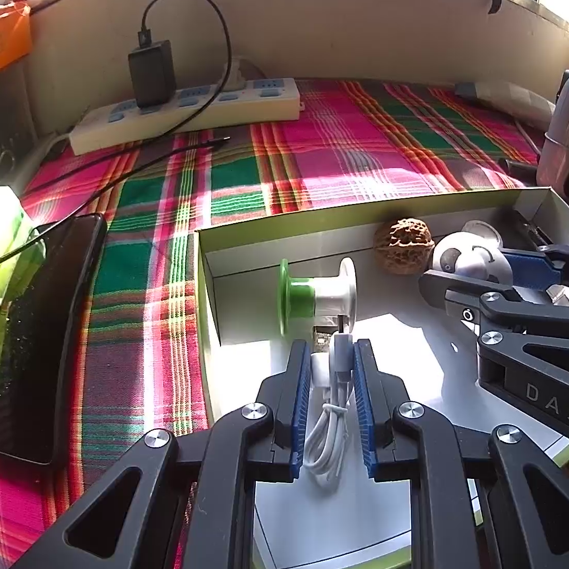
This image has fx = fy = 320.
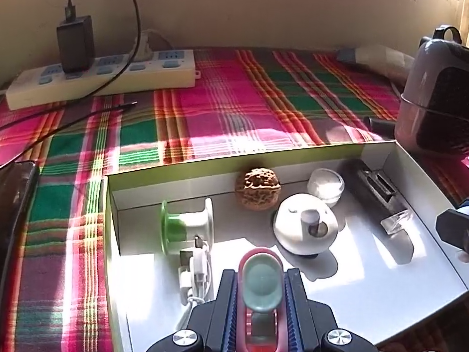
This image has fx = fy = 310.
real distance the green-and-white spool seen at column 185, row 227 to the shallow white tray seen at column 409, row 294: 16 cm
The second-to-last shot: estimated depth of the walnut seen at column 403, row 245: 15 cm
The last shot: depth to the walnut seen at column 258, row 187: 21 cm
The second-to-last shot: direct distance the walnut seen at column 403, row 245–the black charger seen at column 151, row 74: 29 cm
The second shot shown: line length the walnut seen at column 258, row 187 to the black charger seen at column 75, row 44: 29 cm
